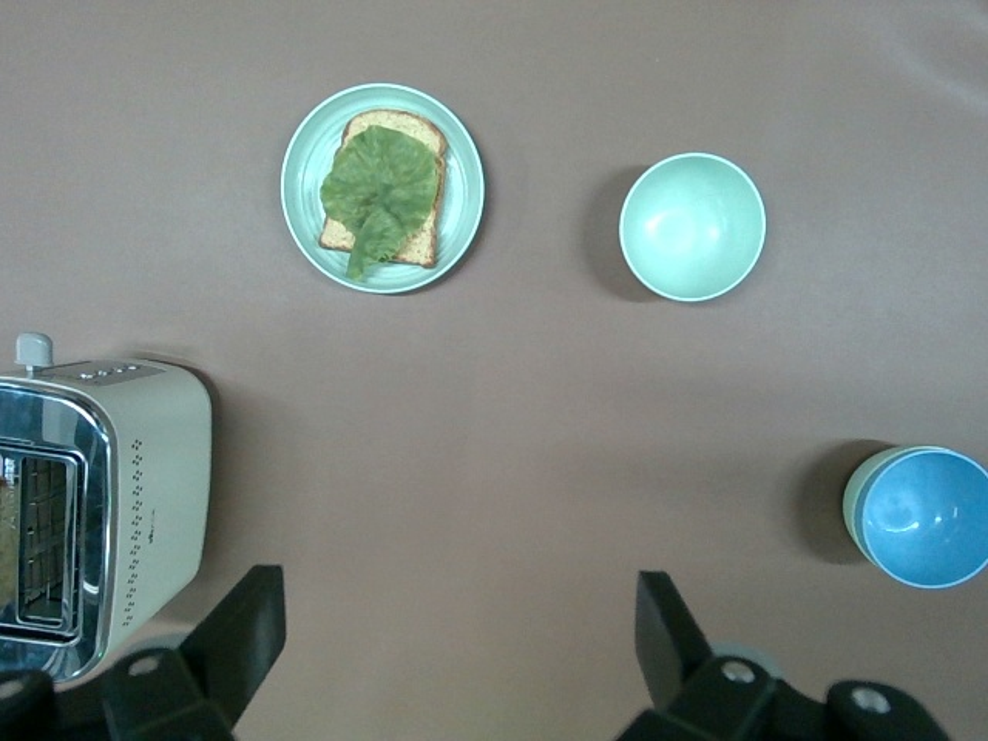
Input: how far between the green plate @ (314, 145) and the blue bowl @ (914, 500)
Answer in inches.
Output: Around 28.0 in
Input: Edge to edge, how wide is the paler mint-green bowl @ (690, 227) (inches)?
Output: Around 5.3 in
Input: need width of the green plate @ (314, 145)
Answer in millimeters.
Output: Around 200 mm
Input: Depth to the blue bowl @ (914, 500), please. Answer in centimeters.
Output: Around 61.3 cm
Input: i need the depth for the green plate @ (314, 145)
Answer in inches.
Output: Around 23.3 in
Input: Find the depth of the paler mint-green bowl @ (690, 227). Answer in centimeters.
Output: Around 59.5 cm
